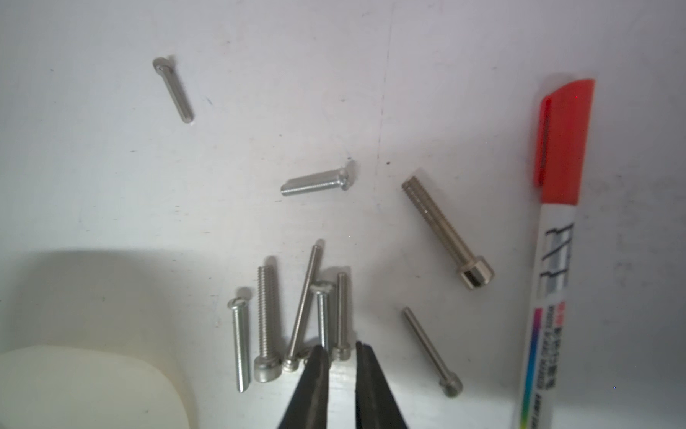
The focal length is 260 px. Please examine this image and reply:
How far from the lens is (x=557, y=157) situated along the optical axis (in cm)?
9.7

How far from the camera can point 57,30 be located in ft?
0.524

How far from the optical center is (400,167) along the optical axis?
115mm

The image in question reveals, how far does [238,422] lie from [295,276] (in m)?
0.078

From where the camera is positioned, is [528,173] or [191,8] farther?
[191,8]

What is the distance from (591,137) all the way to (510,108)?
3.0 centimetres

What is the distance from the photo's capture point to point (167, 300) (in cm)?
14.0

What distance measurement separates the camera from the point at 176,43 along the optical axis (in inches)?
5.55

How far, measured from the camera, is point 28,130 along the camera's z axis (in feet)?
0.537

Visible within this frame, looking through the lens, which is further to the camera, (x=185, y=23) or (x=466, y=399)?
(x=185, y=23)

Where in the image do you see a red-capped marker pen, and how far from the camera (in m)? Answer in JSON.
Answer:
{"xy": [554, 242], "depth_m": 0.097}

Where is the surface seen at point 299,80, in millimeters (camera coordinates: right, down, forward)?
(-21, -61, 126)

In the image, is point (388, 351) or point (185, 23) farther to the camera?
point (185, 23)

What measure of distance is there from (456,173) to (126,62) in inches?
7.60

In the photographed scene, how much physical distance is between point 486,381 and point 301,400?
3.25 inches

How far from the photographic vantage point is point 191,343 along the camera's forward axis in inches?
5.37

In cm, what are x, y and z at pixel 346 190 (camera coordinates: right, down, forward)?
(0.2, -1.0, 11.8)

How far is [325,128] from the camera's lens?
4.83 inches
